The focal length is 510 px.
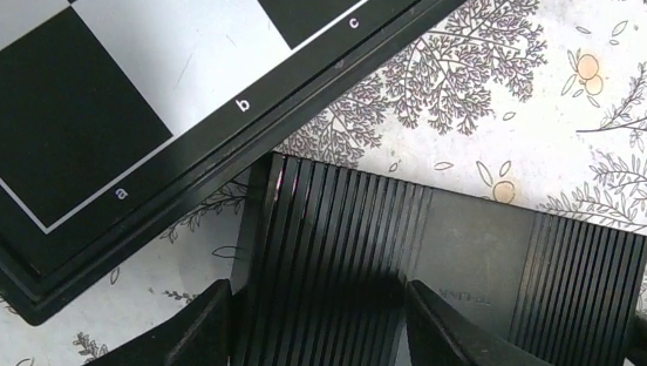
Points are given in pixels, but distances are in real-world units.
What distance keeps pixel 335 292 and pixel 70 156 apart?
76mm

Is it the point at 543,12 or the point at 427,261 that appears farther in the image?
the point at 543,12

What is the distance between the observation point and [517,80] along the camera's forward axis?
0.189 metres

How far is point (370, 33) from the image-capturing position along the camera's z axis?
5.19 inches

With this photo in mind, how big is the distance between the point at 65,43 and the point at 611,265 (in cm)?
17.3

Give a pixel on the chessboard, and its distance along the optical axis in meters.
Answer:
(102,41), 0.115 meters

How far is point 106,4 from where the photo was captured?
11.5 cm

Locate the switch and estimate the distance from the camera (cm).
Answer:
(489, 270), 15.6 cm

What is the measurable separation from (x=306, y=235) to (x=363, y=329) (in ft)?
0.108

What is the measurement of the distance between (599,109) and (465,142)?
2.44 inches

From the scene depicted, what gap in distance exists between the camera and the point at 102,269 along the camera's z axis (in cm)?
11.6

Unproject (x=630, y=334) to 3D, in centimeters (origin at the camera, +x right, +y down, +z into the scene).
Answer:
(10.6, 5.2, 16.7)

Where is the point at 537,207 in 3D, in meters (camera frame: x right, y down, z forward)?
(0.083, 0.009, 0.193)

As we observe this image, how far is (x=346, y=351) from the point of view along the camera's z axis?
0.143m

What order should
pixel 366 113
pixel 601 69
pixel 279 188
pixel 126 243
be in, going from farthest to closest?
pixel 601 69, pixel 366 113, pixel 279 188, pixel 126 243

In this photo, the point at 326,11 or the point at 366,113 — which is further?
the point at 366,113

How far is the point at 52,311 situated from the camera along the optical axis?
112mm

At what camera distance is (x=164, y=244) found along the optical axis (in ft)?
0.509

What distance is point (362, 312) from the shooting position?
0.145 meters
